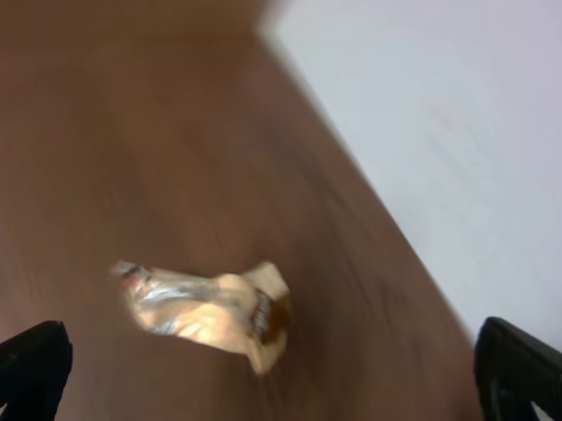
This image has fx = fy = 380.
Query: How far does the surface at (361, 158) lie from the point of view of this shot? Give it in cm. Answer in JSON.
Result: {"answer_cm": 66.8}
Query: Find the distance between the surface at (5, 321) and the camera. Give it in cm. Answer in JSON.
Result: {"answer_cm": 34.7}
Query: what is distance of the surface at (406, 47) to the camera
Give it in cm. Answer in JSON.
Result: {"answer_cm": 54.9}
